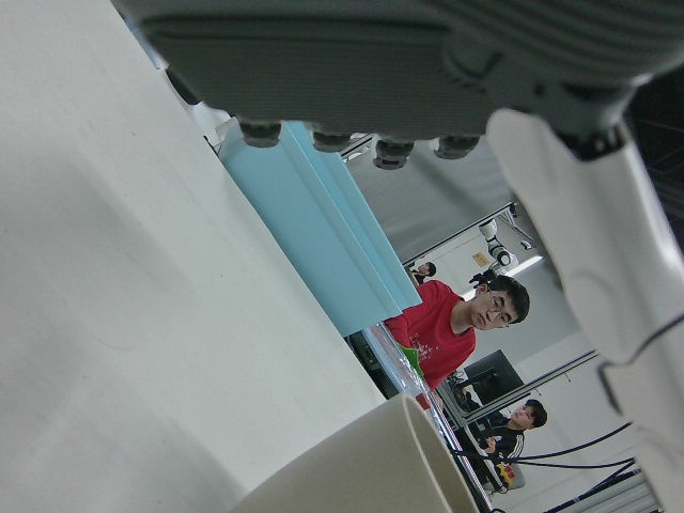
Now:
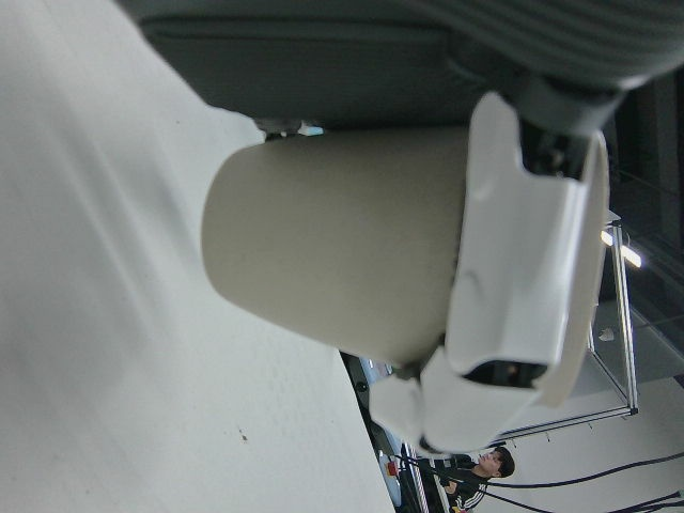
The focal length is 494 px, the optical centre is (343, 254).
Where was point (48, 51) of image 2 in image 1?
[146, 296]
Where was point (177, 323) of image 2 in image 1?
[282, 454]
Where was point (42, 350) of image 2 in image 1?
out of view
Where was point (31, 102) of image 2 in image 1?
[155, 349]
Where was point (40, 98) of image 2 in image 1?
[158, 341]
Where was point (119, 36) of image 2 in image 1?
[168, 236]
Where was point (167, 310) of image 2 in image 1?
[273, 449]
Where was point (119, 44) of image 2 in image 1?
[170, 242]
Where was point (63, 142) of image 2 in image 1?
[180, 365]
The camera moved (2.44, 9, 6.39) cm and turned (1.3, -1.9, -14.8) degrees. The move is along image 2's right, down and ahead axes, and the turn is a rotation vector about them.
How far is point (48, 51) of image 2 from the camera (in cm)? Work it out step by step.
Same point in image 1: (146, 296)
Lens distortion: small
With the camera's turn undone = (146, 296) rotated by (-1.3, 1.9, 14.8) degrees = (159, 258)
Shift in y = 258 - 51 = 207 px
Pixels from centre = 258 - 254 = 4 px
Depth = (focal length × move down - pixels from centre × move ahead) / shift = (494 × 9 - 4 × 6.39) / 207 = (4446 - 25.56) / 207 = 4420.44 / 207 = 21.4 cm
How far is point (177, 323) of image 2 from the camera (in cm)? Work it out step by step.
Same point in image 1: (282, 454)
Lens distortion: small
With the camera's turn undone = (282, 454) rotated by (-1.3, 1.9, 14.8) degrees = (247, 446)
Shift in y = 446 - 323 = 123 px
Pixels from centre = 446 - 254 = 192 px
Depth = (focal length × move down - pixels from centre × move ahead) / shift = (494 × 9 - 192 × 6.39) / 123 = (4446 - 1226.88) / 123 = 3219.12 / 123 = 26.2 cm
